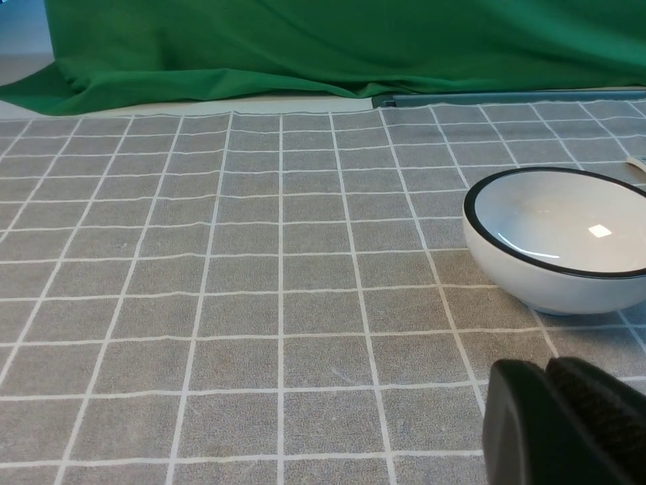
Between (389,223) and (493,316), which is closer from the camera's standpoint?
(493,316)

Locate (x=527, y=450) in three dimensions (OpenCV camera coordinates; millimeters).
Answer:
(30, 31, 91)

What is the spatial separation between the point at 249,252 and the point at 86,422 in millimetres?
152

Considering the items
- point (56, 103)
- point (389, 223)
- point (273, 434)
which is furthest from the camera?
point (56, 103)

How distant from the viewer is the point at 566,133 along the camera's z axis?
0.549m

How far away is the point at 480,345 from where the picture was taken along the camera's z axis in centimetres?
32.7

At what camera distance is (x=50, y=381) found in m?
0.301

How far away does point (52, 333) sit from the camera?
32.9cm

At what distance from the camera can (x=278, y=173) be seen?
0.486 meters

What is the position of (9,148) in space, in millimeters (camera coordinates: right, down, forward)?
(-271, -81, 519)

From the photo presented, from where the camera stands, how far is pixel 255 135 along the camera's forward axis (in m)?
0.547

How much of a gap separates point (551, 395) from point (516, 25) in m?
0.567

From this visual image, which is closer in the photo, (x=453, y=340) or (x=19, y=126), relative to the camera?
(x=453, y=340)

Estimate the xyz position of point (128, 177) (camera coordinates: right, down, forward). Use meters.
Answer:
(-0.155, -0.052, 0.480)

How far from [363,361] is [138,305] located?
13.6 centimetres

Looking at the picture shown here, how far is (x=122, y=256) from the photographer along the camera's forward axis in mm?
389

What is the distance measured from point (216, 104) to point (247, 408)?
392 mm

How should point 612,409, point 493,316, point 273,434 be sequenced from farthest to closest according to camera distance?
point 493,316 > point 273,434 > point 612,409

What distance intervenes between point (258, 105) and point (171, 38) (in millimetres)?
108

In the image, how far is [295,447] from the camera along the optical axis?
0.889 ft

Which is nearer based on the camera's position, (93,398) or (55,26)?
(93,398)

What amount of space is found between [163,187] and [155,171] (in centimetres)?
2.8

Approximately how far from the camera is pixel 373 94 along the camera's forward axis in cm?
62.2
